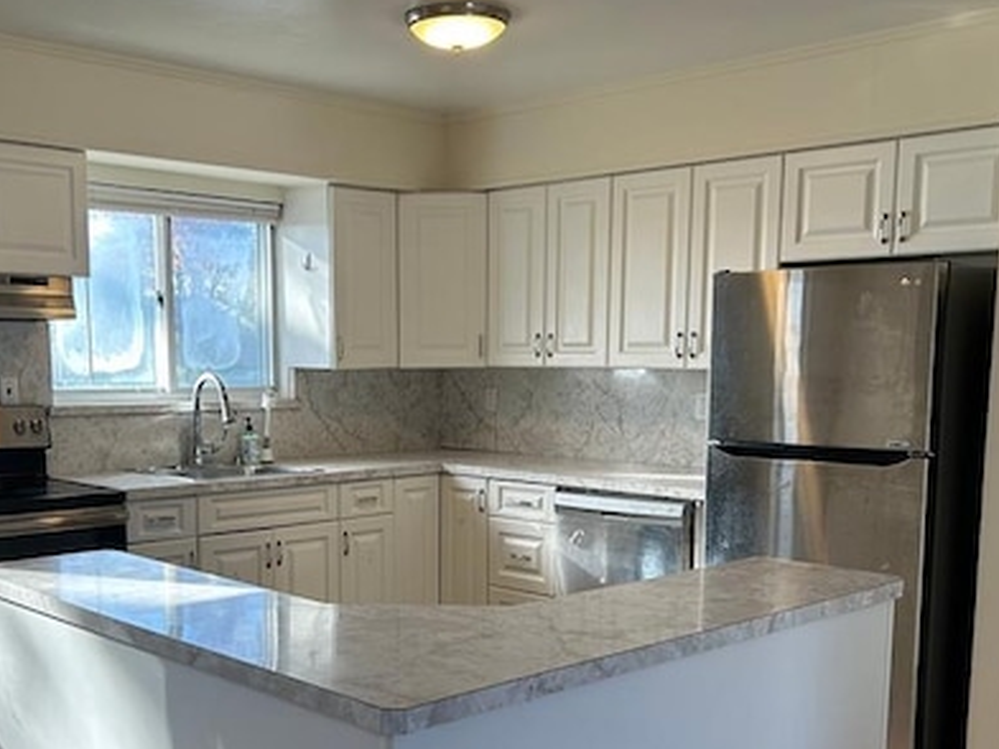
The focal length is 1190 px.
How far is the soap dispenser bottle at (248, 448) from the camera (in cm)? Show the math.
Endpoints: (250, 416), (250, 473)
Actual size ≈ 22.6 cm
Size in pixels = 473 − 416 = 57 px
Distance from the camera = focal length × actual size / size in pixels = 1190 × 22.6 / 57 = 471.8 cm
